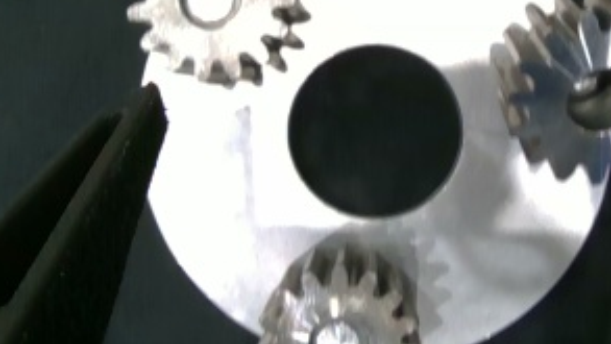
Find the depth of the point at column 57, row 272. I need it in millimeters.
86 millimetres.
Need the farther of the point at column 493, row 182 and the larger gear at column 597, row 90 from the camera.
The point at column 493, row 182.
More than 400 millimetres between the camera and the point at column 284, row 163? True or false?
False.
Tell which is farther away: the point at column 430, row 115 or the point at column 589, row 46.
The point at column 430, row 115.
distance from camera to the white disc at column 507, row 251? I need it in millimeters.
194 millimetres.
What's the camera's distance to the point at column 126, row 61? I need it in millimeters.
205 millimetres.
